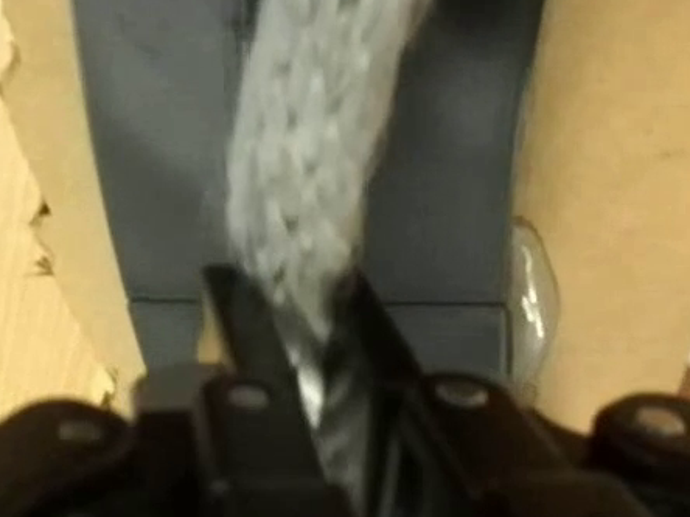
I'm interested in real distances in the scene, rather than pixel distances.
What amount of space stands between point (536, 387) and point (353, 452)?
81mm

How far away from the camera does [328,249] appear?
158 mm

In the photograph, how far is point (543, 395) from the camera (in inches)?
9.09

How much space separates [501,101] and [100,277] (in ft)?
0.296

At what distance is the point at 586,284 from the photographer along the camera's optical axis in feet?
0.698

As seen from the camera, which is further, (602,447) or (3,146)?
(3,146)

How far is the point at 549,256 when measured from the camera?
20.9 cm

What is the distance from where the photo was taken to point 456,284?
189 millimetres

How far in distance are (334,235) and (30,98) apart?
0.069 metres

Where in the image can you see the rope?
(333,38)

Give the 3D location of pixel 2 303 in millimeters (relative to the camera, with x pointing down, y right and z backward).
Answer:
(13, -97, -313)

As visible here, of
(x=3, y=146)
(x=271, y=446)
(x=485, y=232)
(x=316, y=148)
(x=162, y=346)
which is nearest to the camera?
(x=271, y=446)

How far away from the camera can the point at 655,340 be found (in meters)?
0.219

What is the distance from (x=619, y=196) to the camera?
19.9 centimetres

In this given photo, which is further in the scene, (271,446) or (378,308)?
(378,308)

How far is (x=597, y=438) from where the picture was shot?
12.9 centimetres

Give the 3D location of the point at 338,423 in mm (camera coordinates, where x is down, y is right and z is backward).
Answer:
(23, -1, -159)

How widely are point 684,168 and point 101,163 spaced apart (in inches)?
3.59
